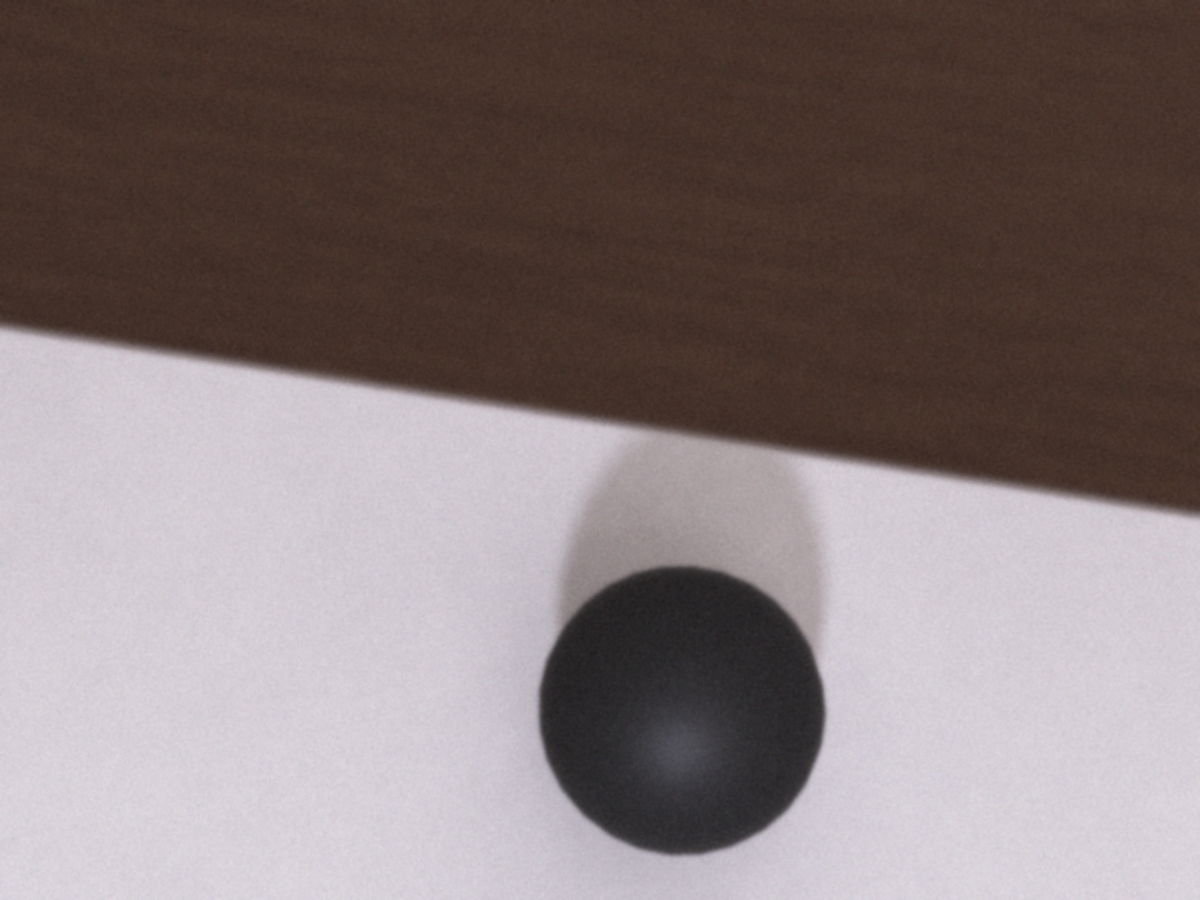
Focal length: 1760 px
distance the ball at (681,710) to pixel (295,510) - 8.5 cm.
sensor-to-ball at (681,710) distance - 22.4 cm.
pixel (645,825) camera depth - 23.0 cm.
